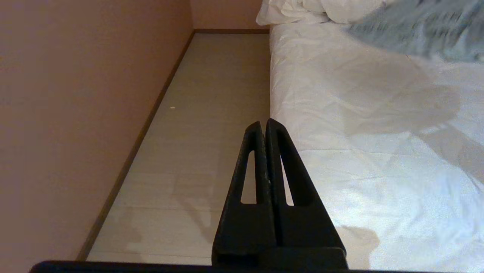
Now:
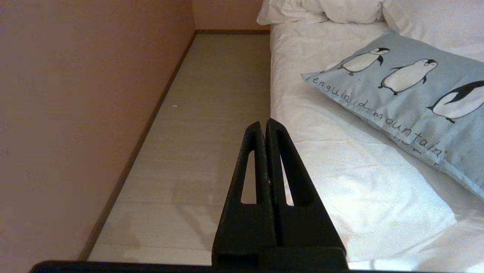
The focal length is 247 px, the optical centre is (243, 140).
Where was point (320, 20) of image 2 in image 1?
[321, 21]
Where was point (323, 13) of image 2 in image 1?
[324, 13]
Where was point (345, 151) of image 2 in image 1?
[349, 161]
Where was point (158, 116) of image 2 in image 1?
[156, 118]
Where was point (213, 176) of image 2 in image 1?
[211, 180]
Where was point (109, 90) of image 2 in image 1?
[104, 93]
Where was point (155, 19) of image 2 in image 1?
[152, 19]
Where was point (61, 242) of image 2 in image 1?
[54, 251]
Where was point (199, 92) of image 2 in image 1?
[198, 93]
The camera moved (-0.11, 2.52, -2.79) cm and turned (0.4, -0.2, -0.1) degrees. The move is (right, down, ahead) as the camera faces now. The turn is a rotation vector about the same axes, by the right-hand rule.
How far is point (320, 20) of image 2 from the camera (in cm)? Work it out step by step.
Match in image 1: (321, 21)
Lens distortion: small
With the camera's turn undone = (321, 21) rotated by (-0.4, 0.2, 0.1) degrees = (322, 23)
Parallax in y = 23 - 20 = 3 px, too small to triangulate
Estimated depth: about 113.3 cm
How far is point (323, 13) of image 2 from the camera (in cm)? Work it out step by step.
Match in image 1: (324, 13)
Lens distortion: small
With the camera's turn undone = (324, 13) rotated by (-0.4, 0.2, 0.1) degrees = (325, 15)
Parallax in x = 325 - 323 = 2 px, too small to triangulate
Estimated depth: about 110.9 cm
